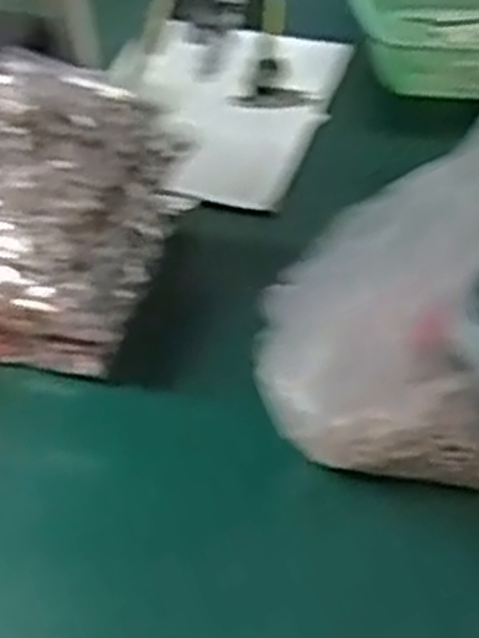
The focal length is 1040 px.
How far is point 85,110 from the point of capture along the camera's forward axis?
0.858 meters

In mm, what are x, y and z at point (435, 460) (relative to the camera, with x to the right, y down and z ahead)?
(141, 102, 733)

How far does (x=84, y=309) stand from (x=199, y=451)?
0.502ft

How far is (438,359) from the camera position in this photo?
69.8 cm

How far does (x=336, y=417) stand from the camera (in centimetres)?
71.6

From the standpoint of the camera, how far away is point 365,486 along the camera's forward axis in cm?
80.4

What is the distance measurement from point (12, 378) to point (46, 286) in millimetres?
104

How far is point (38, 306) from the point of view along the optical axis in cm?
77.9

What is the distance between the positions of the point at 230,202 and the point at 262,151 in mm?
79

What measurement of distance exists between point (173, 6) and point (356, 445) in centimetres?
67.7

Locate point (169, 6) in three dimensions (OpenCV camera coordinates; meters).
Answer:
(-0.077, -0.353, 1.226)

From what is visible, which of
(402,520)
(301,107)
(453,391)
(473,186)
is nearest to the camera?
(473,186)

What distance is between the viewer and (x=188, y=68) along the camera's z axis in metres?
1.136

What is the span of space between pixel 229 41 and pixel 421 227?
0.589m

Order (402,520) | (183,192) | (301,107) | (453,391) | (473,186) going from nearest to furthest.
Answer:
(473,186)
(453,391)
(402,520)
(183,192)
(301,107)

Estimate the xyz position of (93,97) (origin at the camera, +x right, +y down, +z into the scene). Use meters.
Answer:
(-0.115, -0.175, 0.862)

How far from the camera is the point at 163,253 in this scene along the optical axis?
35.74 inches

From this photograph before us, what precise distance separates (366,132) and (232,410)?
36.1 cm

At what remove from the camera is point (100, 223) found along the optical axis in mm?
797

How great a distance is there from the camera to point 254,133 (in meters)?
1.038

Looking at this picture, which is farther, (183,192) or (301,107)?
(301,107)

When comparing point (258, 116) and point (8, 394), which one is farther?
point (258, 116)
